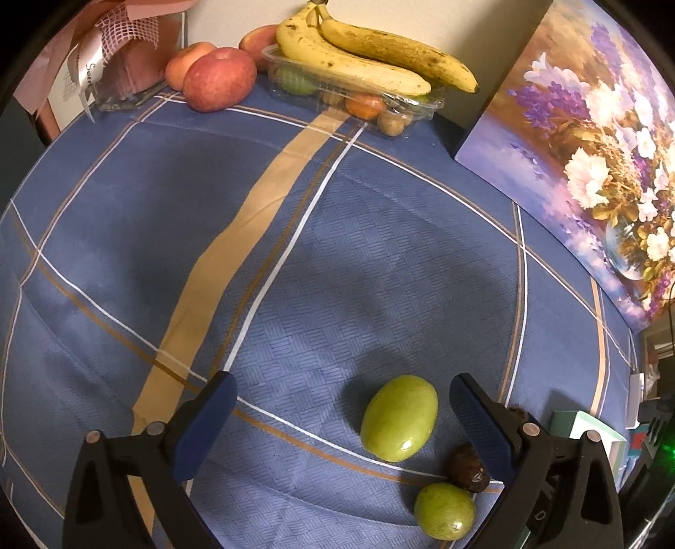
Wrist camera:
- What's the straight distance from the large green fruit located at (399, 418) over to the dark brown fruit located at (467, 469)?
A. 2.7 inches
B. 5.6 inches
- A
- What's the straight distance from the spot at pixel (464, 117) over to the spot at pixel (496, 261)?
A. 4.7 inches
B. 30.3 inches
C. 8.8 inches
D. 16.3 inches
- C
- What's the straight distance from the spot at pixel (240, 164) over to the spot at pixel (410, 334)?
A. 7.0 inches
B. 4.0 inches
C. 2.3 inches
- A
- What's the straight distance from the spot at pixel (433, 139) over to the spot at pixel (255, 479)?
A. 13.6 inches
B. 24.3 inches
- A
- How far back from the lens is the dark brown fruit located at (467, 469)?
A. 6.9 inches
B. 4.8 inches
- B
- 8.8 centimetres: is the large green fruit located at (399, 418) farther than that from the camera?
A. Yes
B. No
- A
